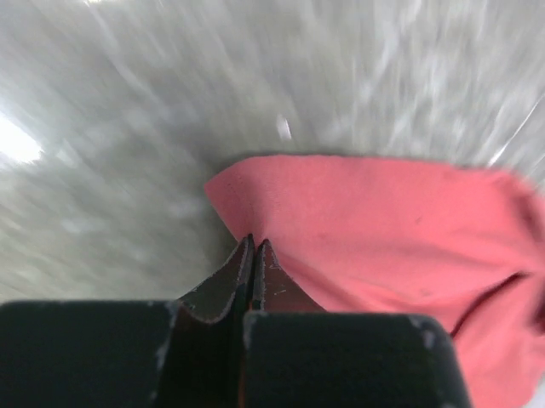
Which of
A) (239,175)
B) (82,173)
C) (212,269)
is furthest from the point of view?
(212,269)

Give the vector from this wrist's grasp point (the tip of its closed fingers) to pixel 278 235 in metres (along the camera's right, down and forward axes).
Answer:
(0.010, -0.002, 0.030)

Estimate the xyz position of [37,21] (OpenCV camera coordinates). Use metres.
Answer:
(-0.078, -0.062, 0.110)

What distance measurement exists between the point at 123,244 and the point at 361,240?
5.31 inches

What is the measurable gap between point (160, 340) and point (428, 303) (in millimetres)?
267

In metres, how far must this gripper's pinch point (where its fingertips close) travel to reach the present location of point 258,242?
0.02

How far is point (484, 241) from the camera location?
0.815ft

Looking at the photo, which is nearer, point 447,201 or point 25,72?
point 25,72

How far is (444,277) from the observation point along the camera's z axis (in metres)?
0.24

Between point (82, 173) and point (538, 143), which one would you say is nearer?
point (82, 173)

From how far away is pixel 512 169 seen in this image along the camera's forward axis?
9.61 inches

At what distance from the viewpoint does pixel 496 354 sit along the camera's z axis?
1.048 feet

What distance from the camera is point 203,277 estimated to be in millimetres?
179

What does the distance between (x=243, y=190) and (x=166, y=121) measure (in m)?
0.05

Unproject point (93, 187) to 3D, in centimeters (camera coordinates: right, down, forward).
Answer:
(-7.4, -0.8, 13.8)

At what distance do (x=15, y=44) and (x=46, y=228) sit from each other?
0.07 m

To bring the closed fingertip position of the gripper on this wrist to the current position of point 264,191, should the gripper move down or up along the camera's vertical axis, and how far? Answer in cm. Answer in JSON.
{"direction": "up", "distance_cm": 2.5}

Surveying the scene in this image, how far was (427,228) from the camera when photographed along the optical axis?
0.737 feet

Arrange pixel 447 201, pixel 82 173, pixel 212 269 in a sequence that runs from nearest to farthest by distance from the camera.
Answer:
pixel 82 173 → pixel 212 269 → pixel 447 201

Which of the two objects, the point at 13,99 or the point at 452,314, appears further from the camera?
the point at 452,314

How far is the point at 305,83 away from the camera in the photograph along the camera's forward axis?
0.508 ft

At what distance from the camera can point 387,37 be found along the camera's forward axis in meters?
0.16

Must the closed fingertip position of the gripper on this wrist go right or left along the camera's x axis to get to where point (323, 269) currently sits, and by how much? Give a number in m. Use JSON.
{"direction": "right", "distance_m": 0.037}

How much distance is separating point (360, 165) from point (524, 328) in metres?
0.28

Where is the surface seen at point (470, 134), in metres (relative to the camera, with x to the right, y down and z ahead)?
(0.128, -0.046, 0.211)

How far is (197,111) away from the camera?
14.2 cm

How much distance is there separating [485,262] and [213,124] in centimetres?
23.5
